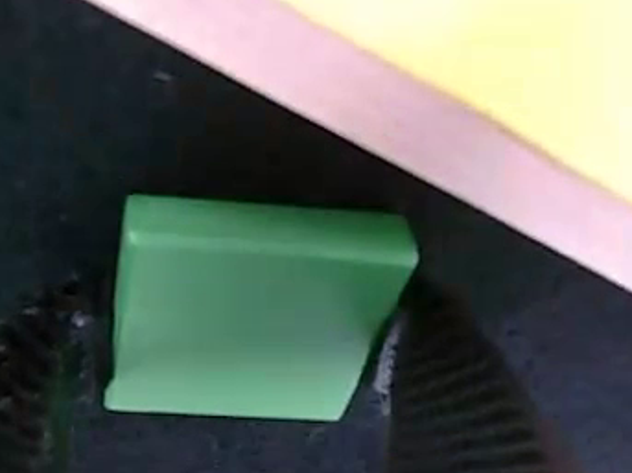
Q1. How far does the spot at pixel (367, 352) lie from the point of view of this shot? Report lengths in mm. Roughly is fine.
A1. Maybe 120 mm.

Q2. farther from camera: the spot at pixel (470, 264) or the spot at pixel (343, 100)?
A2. The spot at pixel (470, 264) is farther.

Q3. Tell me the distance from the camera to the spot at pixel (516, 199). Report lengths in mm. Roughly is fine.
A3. Looks like 110 mm.

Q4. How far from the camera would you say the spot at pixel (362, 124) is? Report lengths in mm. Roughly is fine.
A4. That's 98 mm.

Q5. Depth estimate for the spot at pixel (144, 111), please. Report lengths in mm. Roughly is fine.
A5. Close to 93 mm.

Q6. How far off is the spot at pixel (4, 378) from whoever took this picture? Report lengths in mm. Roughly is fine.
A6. I'd estimate 99 mm.

